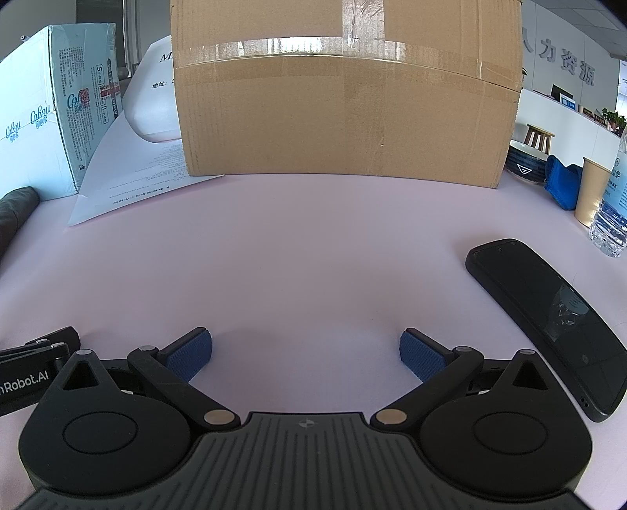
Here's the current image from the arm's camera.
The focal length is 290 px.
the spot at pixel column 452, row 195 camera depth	284 mm
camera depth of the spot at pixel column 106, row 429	45 mm
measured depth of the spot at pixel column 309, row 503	36 mm
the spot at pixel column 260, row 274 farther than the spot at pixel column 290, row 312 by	25 mm
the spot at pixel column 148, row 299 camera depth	166 mm
